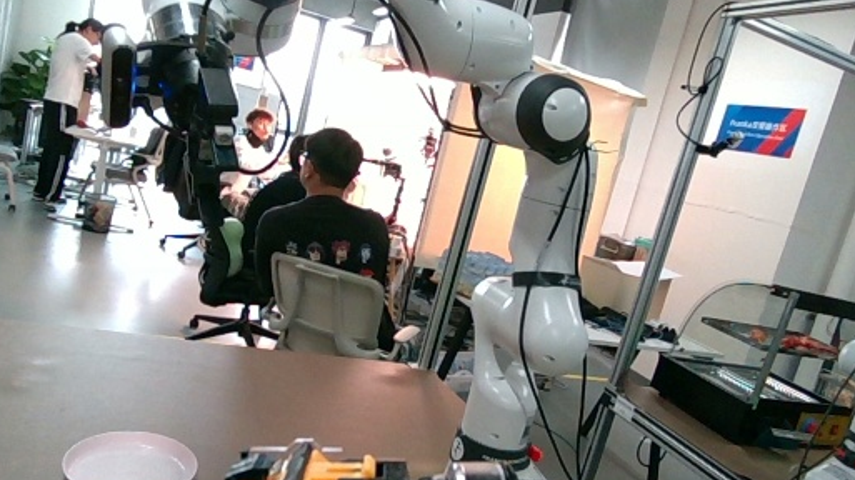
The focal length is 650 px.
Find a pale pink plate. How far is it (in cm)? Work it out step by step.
Position in the image: (124, 467)
Edges: (64, 469), (195, 469)
Size in the image = 195 - 64 = 131 px
Actual size ~ 17.9 cm
Distance from the camera = focal length * actual size / size in the image = 650 * 17.9 / 131 = 88.8 cm
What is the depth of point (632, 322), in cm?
205.7
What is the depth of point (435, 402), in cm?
151.8
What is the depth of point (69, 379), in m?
1.182
